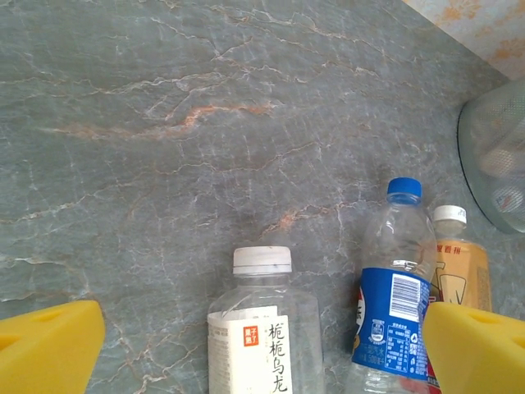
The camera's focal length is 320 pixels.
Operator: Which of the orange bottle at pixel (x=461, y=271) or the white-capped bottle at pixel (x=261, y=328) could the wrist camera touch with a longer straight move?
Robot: The orange bottle.
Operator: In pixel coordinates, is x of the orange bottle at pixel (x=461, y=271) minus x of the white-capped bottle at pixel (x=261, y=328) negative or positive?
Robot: Positive.
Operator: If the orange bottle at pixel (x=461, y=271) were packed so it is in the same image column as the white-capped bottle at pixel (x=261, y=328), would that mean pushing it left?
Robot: Yes.
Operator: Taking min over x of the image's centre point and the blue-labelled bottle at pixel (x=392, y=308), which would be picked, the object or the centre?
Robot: The centre.
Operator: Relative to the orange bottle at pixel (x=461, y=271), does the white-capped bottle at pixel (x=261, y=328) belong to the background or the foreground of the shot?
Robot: The foreground.
